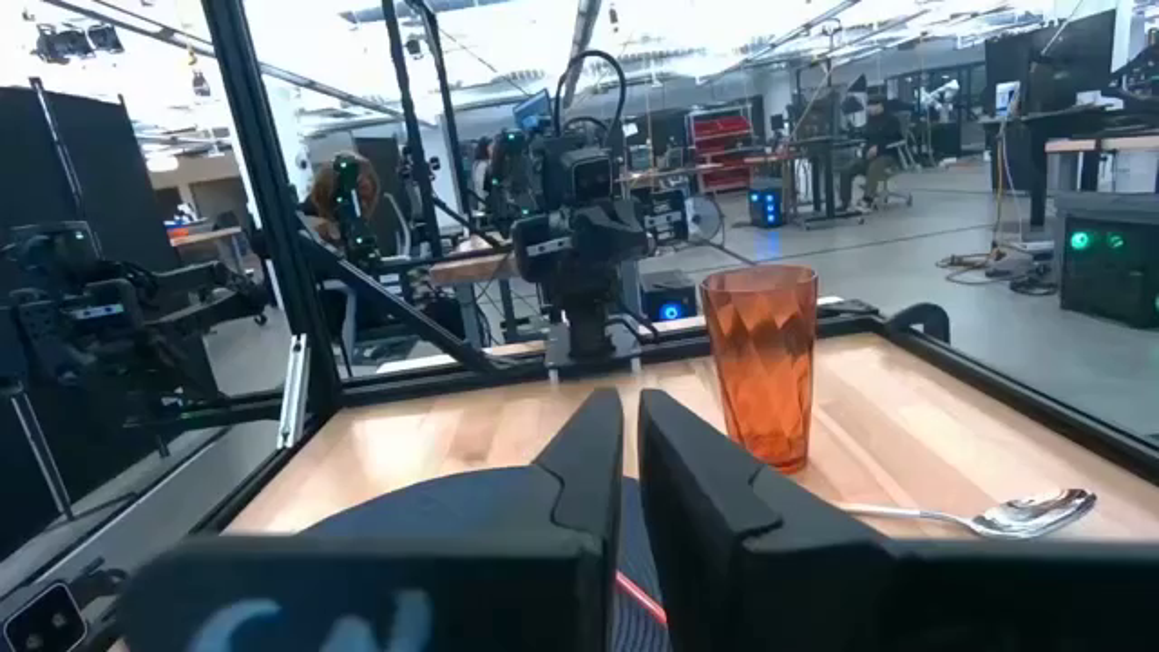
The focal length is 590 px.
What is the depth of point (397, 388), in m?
0.819
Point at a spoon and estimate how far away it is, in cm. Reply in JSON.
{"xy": [1027, 517], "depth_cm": 38.9}
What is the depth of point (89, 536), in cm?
215.1
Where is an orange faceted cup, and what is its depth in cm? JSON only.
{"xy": [757, 299], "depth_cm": 46.1}
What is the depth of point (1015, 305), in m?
2.957
